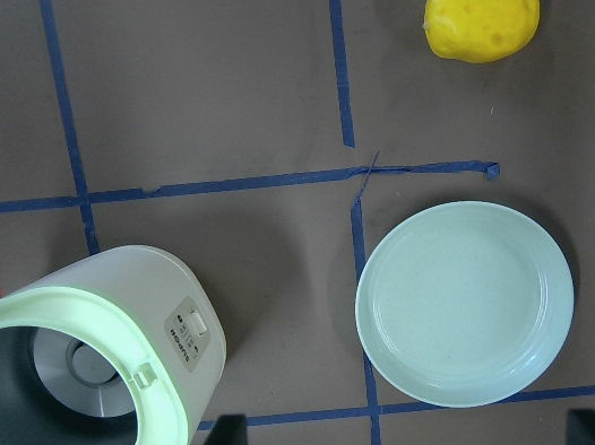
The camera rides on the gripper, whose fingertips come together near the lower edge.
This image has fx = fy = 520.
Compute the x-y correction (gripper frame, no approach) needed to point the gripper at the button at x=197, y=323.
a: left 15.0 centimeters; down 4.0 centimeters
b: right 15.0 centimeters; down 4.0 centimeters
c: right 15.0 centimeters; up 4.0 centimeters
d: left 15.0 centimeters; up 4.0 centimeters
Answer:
a
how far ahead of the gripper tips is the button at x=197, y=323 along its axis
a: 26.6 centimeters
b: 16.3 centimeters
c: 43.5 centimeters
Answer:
a
